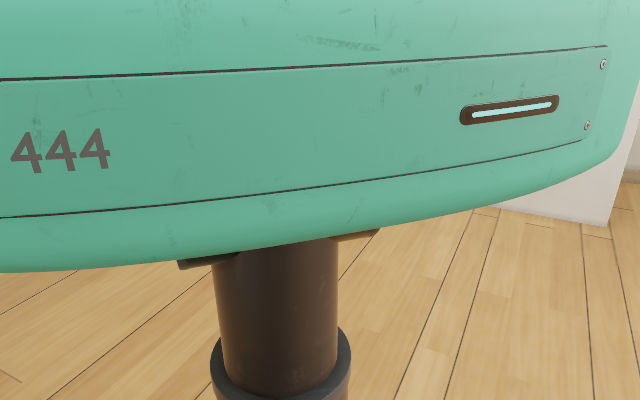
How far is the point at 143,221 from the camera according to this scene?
0.146m

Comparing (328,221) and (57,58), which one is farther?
(328,221)

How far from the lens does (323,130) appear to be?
0.487ft

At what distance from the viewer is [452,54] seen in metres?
0.154

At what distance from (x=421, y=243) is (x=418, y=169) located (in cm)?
195.9

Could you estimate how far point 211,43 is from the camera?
0.129 m

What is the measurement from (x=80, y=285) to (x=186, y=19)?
76.75 inches

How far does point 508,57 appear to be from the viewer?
163 millimetres

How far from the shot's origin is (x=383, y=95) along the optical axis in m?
0.150

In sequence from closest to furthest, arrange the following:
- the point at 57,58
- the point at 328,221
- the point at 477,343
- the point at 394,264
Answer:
1. the point at 57,58
2. the point at 328,221
3. the point at 477,343
4. the point at 394,264

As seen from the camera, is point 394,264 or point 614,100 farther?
point 394,264

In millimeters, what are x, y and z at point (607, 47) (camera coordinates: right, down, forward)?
(124, -66, 188)

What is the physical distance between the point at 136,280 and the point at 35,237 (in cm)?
182.8

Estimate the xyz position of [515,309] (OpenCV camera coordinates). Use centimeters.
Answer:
(73.1, 41.0, 162.6)

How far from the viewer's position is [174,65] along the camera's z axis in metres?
0.128

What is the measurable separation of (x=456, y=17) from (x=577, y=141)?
99 millimetres

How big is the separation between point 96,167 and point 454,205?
0.452ft

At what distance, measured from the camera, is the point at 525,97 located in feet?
0.572

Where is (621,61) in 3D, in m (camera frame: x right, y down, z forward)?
(0.140, -0.064, 0.202)

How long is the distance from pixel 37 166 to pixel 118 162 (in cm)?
2.3

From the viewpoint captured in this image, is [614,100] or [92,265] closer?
[92,265]

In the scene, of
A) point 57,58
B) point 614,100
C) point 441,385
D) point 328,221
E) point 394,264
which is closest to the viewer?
point 57,58

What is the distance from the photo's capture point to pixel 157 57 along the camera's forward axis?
0.126 m
